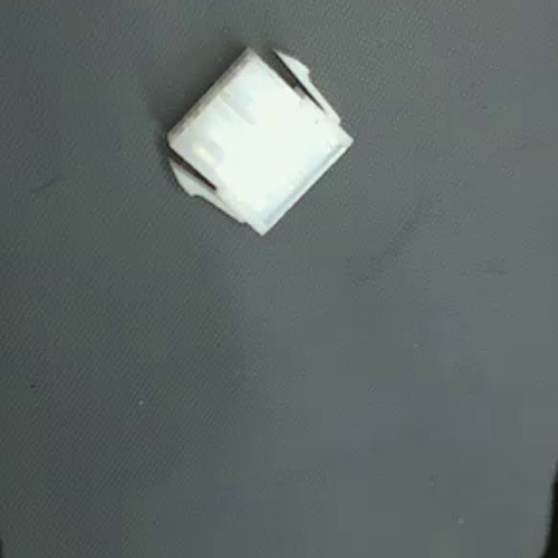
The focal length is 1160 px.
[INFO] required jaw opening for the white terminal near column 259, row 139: 2.9cm
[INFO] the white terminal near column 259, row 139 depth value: 21.2cm
